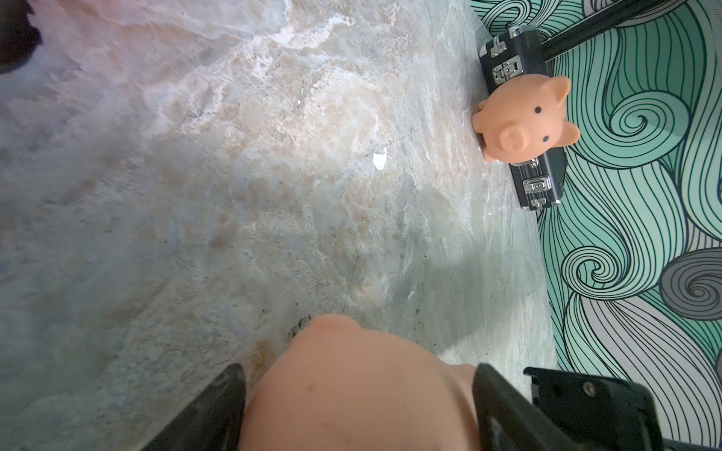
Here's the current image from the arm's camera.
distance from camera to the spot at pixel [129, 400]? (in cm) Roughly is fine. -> 9 centimetres
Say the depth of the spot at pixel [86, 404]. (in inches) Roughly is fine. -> 3 inches
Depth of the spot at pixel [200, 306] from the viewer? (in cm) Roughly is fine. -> 11 centimetres
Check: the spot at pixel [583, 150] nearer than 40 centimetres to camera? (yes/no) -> no
